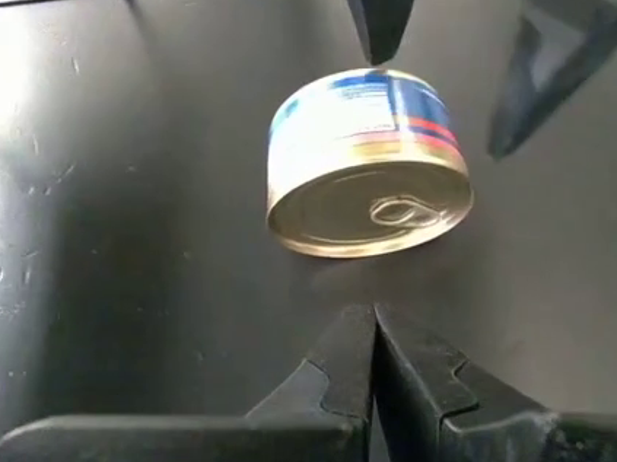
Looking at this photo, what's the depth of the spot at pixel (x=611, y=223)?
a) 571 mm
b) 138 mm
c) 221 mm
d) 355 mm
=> c
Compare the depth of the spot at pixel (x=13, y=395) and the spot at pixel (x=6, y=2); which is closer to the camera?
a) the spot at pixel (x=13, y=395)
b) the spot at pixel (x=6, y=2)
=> a
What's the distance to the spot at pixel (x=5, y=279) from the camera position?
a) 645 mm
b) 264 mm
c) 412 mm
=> b
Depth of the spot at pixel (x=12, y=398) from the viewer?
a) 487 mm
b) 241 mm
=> b
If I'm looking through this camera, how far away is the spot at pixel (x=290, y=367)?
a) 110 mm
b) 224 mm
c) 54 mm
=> b
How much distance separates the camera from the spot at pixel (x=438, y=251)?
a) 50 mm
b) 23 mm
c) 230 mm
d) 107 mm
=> c
